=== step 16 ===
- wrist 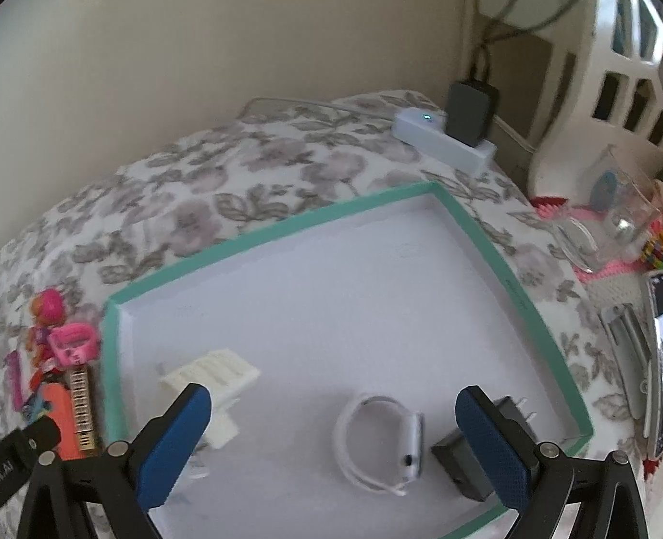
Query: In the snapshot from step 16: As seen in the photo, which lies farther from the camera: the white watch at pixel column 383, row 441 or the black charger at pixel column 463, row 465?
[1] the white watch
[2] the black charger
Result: [1]
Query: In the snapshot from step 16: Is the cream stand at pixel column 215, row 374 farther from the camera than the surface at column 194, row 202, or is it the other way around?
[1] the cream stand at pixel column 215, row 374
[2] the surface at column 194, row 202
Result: [2]
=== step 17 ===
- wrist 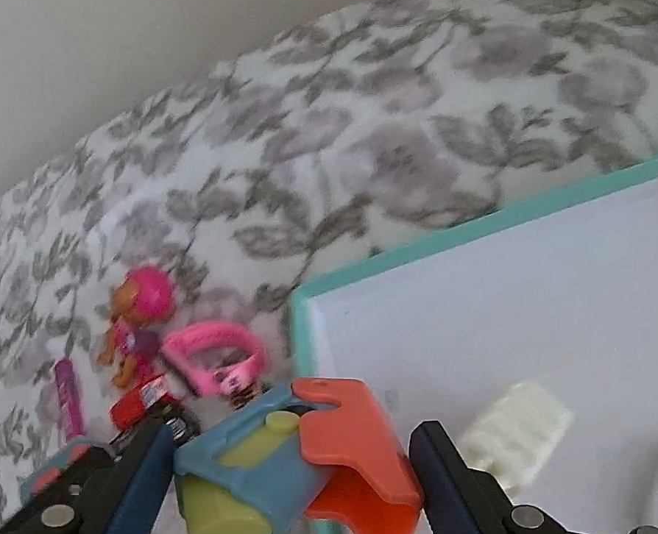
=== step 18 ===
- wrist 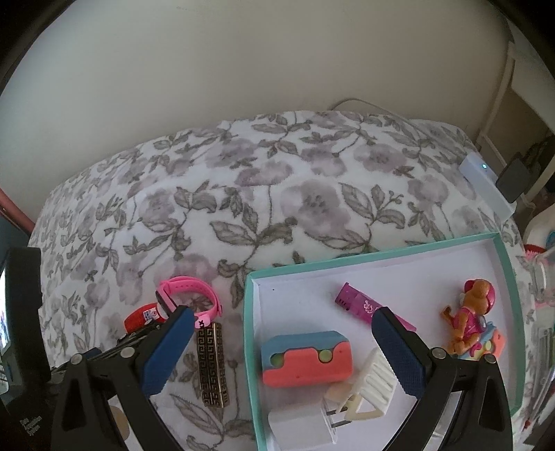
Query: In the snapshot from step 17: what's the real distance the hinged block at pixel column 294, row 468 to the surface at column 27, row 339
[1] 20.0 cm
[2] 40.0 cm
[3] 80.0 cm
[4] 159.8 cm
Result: [2]
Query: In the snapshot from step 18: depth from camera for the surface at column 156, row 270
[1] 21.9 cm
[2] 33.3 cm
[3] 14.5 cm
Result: [1]
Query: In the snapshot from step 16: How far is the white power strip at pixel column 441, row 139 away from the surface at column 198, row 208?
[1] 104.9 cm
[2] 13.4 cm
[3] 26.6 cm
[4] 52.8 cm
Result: [3]
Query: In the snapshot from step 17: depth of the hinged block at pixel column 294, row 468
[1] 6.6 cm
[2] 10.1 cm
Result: [2]
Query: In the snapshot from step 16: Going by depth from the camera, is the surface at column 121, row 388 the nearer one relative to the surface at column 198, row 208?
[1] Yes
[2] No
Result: [1]
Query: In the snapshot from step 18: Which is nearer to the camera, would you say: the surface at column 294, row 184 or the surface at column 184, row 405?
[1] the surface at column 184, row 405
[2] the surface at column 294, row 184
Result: [1]
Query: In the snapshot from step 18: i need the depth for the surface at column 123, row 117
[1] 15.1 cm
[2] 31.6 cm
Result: [2]
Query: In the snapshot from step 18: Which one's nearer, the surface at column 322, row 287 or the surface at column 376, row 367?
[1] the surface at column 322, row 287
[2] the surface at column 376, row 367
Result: [2]
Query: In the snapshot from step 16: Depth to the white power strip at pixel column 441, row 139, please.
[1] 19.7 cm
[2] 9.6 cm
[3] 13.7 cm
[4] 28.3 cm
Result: [4]
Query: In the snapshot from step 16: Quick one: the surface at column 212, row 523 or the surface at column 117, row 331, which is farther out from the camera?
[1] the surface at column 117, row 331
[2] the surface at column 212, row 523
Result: [1]
